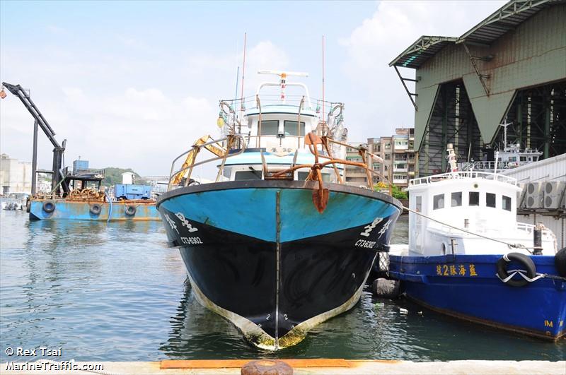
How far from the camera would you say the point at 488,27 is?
1629 inches

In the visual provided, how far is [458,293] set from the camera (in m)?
12.1

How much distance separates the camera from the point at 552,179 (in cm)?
2908

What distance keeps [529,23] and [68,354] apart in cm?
4173

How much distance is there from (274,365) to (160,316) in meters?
8.17

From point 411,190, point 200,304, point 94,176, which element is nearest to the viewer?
point 200,304

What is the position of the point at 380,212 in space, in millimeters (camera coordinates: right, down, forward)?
(1982, 501, 10281)

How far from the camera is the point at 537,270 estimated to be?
34.2 ft

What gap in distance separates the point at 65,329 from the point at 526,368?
30.6 ft

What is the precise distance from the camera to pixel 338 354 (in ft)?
31.2

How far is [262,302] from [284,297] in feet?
1.36

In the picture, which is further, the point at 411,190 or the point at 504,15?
the point at 504,15

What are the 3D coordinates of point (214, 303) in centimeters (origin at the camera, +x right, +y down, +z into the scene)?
(-142, 242, 1061)

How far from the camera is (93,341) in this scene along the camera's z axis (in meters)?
10.2

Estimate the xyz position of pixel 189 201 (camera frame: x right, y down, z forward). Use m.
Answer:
(-1.78, 0.27, 9.64)

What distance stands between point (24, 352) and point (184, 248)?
3588 mm

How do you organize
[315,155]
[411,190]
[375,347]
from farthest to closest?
[411,190], [375,347], [315,155]

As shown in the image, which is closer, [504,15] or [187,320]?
[187,320]

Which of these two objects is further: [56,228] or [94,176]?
[94,176]

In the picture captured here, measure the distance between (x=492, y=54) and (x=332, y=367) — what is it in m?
43.8

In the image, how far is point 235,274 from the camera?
958cm

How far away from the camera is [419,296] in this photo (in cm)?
1401

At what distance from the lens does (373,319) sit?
12.5m
